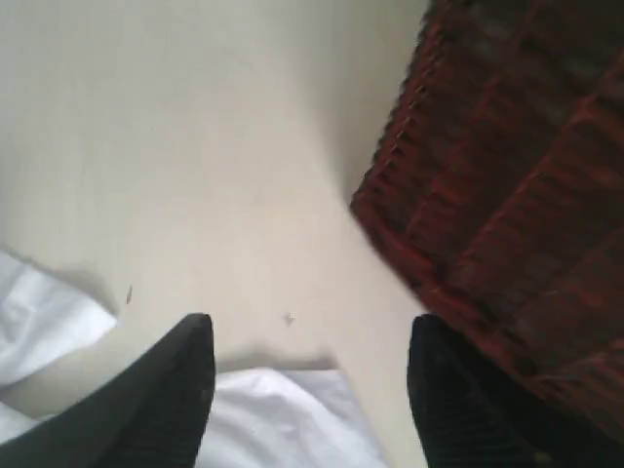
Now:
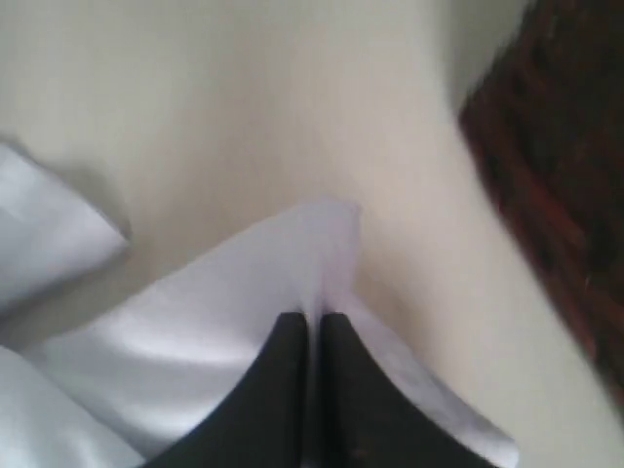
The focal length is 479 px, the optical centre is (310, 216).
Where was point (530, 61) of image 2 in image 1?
[381, 183]
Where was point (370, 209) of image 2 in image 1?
[299, 275]
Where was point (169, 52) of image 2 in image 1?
[160, 184]
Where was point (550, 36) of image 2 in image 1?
[387, 170]
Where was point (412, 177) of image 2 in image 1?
[324, 254]
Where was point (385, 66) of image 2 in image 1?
[301, 186]
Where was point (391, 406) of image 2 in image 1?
on the gripper
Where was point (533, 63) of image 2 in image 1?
[382, 184]
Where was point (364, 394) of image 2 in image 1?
on the gripper
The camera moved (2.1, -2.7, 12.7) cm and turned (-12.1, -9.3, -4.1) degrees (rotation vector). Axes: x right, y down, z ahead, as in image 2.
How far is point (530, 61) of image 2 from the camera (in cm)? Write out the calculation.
In image 1: (381, 183)
Lens distortion: small
With the camera's turn undone = (381, 183) rotated by (12.1, 9.3, 4.1) degrees = (474, 83)
Shift in x = 474 − 530 = -56 px
Pixels from centre = 474 − 310 = 164 px
Depth = (focal length × move right − pixels from centre × move ahead) ÷ shift = (479 × 2.1 − 164 × 12.7) ÷ (-56) = (1005.9 − 2082.8) ÷ (-56) = -1076.9 ÷ (-56) = 19.2 cm
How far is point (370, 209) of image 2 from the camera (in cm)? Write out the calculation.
In image 1: (299, 275)
Lens distortion: small
With the camera's turn undone = (299, 275) rotated by (12.1, 9.3, 4.1) degrees = (377, 175)
Shift in y = 175 − 209 = -34 px
Pixels from centre = 175 − 216 = -41 px
Depth = (focal length × move down − pixels from centre × move ahead) ÷ shift = (479 × (-2.7) − (-41) × 12.7) ÷ (-34) = (-1293.3 − (-520.7)) ÷ (-34) = -772.6 ÷ (-34) = 22.7 cm
